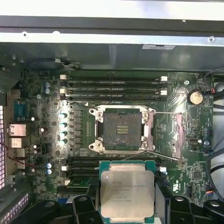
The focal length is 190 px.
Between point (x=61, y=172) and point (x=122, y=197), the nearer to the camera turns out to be point (x=122, y=197).
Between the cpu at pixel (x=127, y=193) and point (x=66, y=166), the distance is 0.157 m.
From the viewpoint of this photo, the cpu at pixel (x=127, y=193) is 0.141 m away.
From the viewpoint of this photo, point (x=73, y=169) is 0.289 m away.
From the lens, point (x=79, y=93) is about 0.287 m away.
